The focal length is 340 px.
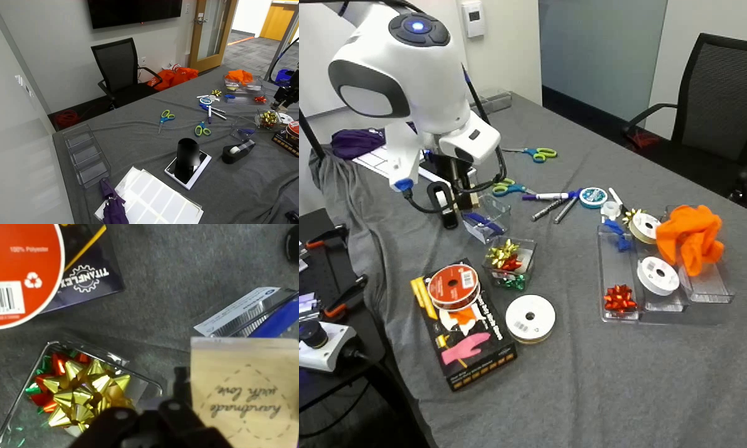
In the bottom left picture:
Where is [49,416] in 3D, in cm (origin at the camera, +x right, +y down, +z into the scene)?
(-7.9, 6.4, 27.7)

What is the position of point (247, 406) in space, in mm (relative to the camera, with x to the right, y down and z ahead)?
(47, 34, 158)

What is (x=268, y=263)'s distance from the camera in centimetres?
35.4

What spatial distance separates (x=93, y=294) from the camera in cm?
27.4

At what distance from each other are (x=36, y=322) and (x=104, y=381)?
103 millimetres

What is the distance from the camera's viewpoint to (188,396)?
142mm

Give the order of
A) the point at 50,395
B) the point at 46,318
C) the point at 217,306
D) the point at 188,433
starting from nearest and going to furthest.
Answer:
the point at 188,433 < the point at 50,395 < the point at 46,318 < the point at 217,306

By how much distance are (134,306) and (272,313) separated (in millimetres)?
132

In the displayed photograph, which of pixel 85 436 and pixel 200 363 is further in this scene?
pixel 200 363

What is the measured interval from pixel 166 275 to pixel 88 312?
0.274 feet

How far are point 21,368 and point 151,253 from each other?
16.5 cm

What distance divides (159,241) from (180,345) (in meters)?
0.109

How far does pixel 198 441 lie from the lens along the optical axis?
0.308 ft

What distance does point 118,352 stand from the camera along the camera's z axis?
1.158 ft

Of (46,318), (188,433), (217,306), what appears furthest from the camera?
(217,306)

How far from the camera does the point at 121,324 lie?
0.346 m

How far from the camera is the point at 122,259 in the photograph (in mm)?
328

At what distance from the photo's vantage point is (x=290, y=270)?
361mm

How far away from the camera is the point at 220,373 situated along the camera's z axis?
158 millimetres

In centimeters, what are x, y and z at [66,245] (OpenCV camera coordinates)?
(-5.8, -6.5, 25.5)

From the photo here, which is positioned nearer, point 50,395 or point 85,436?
point 85,436

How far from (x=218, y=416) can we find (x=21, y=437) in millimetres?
185

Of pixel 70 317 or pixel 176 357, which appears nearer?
pixel 70 317
